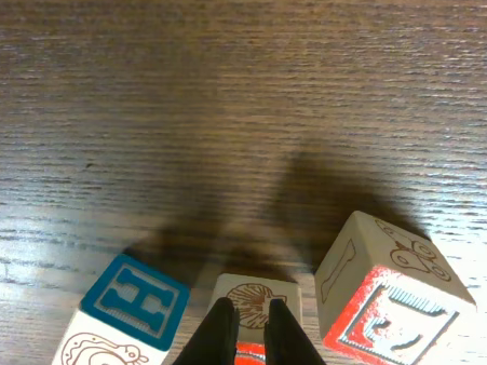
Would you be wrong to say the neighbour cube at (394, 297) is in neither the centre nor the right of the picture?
Yes.
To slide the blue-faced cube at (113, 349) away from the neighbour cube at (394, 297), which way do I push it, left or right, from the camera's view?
Left.
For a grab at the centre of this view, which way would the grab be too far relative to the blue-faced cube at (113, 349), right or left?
Right.
